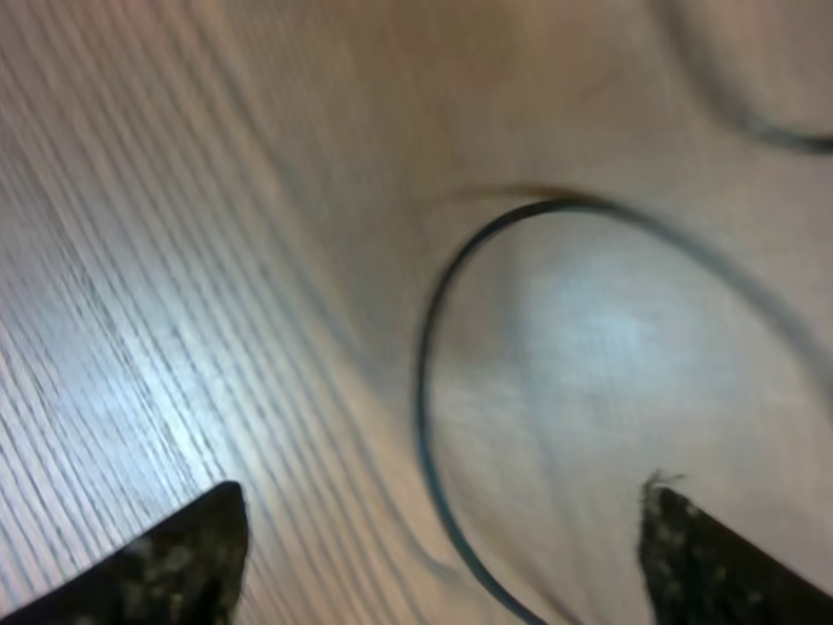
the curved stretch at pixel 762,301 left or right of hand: Right
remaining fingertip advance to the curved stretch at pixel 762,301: 11.1 centimeters
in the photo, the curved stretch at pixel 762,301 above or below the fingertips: Above
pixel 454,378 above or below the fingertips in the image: Above
